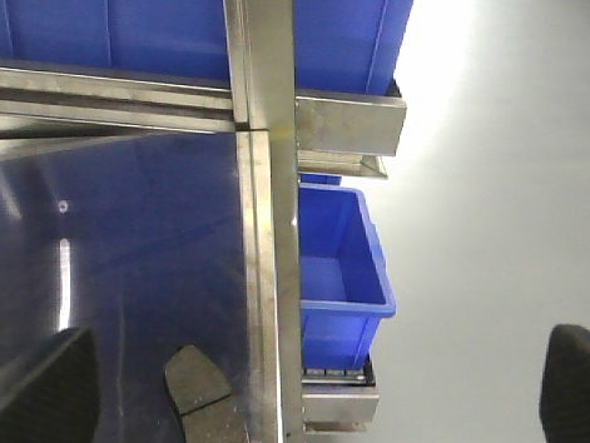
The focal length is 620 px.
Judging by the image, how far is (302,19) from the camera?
66.1 cm

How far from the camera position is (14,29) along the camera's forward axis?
0.659 meters

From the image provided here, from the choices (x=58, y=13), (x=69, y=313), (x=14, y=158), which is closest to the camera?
(x=69, y=313)

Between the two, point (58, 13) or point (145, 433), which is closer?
point (145, 433)

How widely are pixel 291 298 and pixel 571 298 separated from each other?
3.112 feet

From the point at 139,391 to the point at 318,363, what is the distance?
73.9 cm

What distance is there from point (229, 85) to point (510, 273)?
105.1 centimetres

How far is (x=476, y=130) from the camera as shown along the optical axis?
6.620 ft

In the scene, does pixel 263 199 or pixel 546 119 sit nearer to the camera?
pixel 263 199

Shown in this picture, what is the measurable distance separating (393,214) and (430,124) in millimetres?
518

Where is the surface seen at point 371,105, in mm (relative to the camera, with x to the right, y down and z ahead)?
(83, -126, 674)

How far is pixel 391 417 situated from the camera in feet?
3.942

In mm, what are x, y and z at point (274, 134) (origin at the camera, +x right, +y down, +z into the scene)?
(-20, -88, 634)

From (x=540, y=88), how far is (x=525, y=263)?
99.3cm

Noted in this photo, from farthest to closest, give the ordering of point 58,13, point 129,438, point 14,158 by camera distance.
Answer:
point 58,13, point 14,158, point 129,438

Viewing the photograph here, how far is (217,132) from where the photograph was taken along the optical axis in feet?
2.057

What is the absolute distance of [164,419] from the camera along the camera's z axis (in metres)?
0.361

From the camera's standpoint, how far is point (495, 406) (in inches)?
47.72

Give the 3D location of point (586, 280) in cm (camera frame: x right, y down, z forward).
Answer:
(69.3, 14.2, 146.2)

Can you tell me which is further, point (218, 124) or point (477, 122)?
point (477, 122)

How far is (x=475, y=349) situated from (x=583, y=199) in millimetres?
666

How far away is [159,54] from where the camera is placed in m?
0.681

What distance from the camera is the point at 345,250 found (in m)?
1.233
